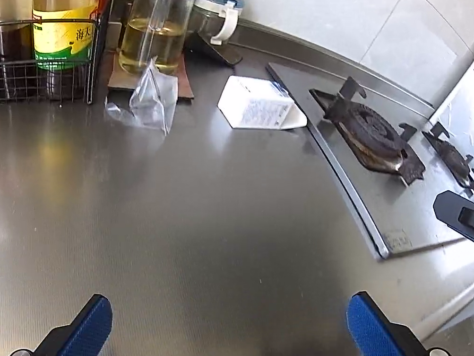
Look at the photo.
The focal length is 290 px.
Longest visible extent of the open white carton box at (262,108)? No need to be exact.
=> 9 centimeters
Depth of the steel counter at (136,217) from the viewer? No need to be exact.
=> 21 centimeters
